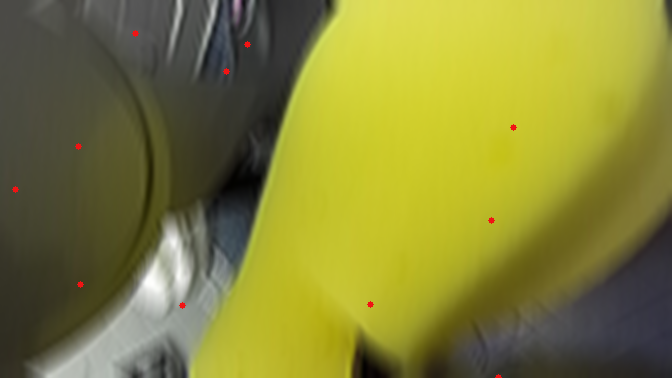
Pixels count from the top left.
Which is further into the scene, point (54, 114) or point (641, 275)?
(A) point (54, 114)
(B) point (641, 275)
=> (B)
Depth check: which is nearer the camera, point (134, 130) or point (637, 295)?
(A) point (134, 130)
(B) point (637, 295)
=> (A)
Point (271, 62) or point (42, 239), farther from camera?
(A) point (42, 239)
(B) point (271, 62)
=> (B)
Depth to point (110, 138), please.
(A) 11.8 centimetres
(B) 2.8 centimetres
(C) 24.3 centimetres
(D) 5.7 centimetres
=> (A)
